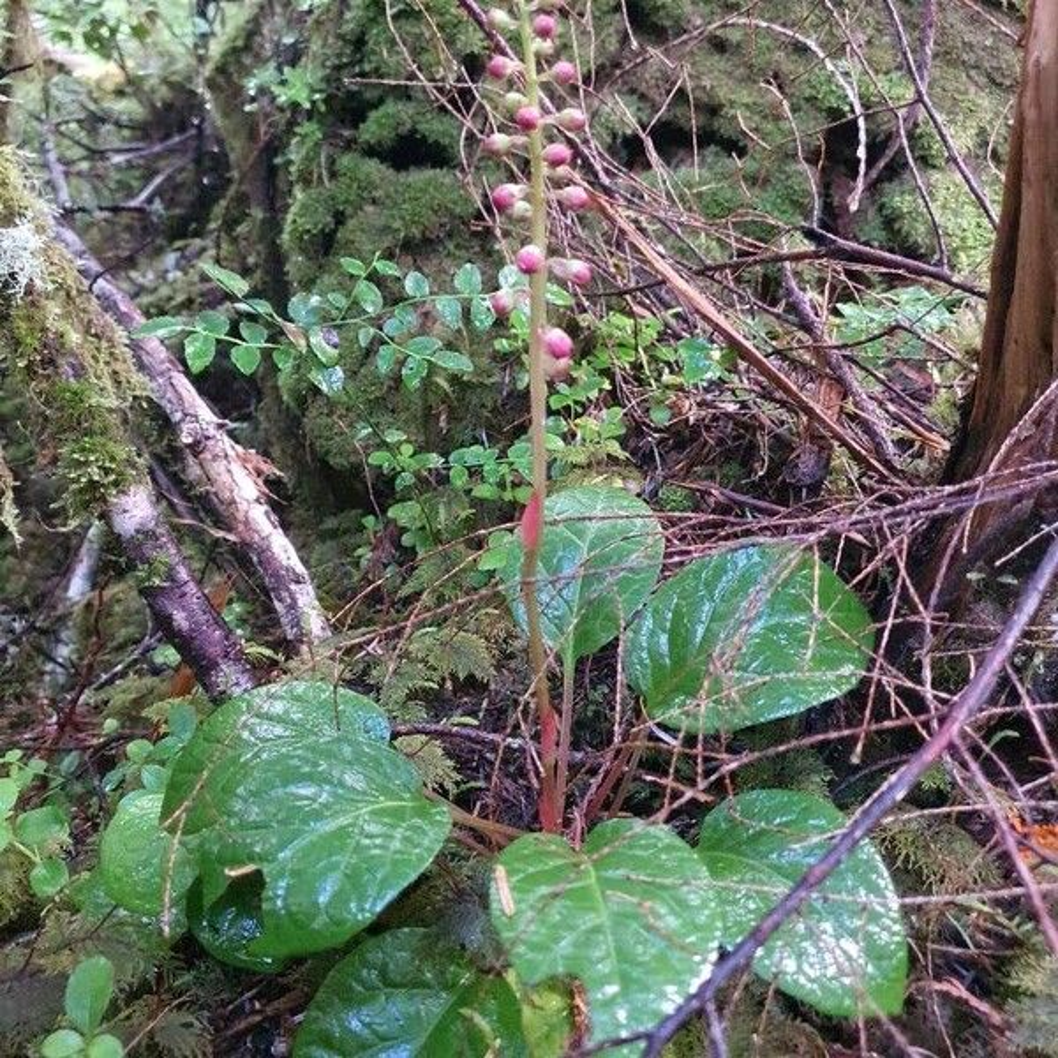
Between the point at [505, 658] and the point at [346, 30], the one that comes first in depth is the point at [505, 658].
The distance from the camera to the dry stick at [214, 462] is 22 inches.
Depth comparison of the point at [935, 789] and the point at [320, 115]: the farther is the point at [320, 115].
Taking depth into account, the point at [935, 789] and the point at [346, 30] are 17 inches apart.
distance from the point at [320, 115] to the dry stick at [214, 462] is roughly 8 inches
